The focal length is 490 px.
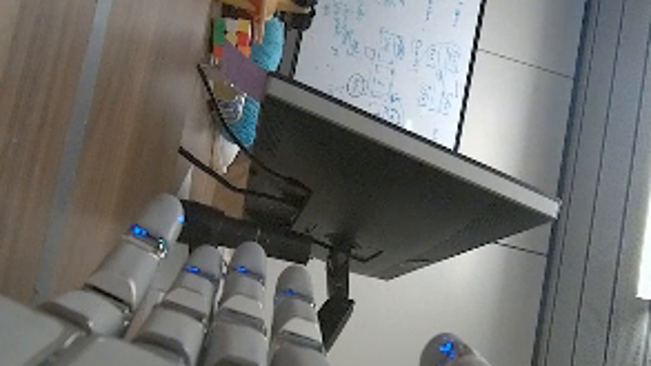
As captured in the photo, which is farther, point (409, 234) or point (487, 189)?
point (409, 234)

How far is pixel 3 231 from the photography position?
200 mm

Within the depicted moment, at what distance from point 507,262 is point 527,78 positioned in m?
0.866

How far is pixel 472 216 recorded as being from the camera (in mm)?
634

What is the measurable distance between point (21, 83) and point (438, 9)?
223.8 centimetres

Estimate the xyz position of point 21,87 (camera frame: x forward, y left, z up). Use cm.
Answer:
(20.0, 11.8, 3.3)

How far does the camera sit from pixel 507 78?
2521mm

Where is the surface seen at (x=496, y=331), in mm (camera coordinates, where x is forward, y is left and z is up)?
(2319, -837, -678)

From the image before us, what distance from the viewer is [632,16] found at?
7.461 ft

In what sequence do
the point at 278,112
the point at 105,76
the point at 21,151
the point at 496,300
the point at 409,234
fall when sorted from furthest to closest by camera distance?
the point at 496,300
the point at 409,234
the point at 278,112
the point at 105,76
the point at 21,151

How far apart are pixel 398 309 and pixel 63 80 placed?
2.174 metres

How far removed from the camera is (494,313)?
2331mm

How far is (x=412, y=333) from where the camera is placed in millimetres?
2262

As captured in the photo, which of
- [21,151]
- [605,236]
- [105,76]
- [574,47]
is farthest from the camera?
[574,47]

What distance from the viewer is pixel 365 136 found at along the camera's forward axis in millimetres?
559

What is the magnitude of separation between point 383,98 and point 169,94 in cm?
177.3

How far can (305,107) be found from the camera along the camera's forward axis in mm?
548

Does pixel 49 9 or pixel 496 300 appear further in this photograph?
pixel 496 300

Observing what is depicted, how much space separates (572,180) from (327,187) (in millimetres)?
2081

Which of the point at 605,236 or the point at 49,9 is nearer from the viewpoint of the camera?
the point at 49,9

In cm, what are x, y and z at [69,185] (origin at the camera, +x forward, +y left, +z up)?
(26.0, 13.2, -0.3)

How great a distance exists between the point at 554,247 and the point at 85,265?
2.460 meters

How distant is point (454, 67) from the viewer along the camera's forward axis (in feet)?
7.310
